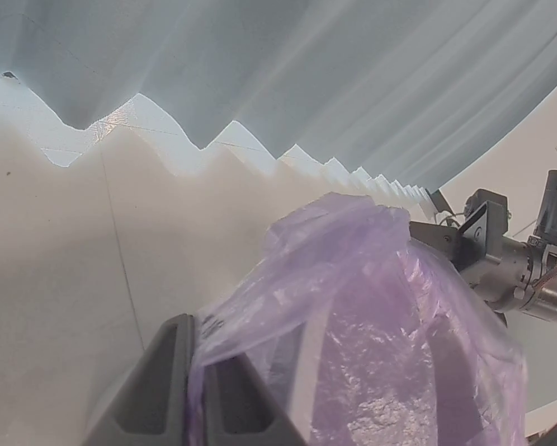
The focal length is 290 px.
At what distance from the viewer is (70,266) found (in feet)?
0.800

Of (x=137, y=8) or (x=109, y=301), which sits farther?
(x=109, y=301)

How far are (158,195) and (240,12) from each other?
270 millimetres

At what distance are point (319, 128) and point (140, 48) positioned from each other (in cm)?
47.2

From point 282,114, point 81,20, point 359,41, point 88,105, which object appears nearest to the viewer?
point 81,20

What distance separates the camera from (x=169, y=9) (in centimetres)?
25.9

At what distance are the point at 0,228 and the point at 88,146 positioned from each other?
0.166 m

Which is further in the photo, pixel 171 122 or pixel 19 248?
pixel 171 122

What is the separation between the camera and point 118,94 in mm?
302

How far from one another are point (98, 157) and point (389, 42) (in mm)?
503

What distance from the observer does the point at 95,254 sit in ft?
0.886

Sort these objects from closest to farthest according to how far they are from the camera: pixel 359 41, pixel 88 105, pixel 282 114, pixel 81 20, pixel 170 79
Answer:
1. pixel 81 20
2. pixel 88 105
3. pixel 170 79
4. pixel 359 41
5. pixel 282 114

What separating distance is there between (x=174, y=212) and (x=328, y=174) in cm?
57.6

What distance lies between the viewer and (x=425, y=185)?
1.689m

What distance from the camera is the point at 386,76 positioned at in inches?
23.06

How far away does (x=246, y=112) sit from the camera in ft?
1.818

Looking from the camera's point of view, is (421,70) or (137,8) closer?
(137,8)

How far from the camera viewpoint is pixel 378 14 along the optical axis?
0.415 metres

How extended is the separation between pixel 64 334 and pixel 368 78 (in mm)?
578

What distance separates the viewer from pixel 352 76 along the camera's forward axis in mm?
489

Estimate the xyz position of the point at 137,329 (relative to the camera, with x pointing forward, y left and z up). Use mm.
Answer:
(273, 138, -116)

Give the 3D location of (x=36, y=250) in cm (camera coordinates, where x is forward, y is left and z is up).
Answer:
(22.1, 23.1, -3.7)

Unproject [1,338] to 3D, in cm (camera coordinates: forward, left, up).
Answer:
(16.8, 21.9, -11.3)
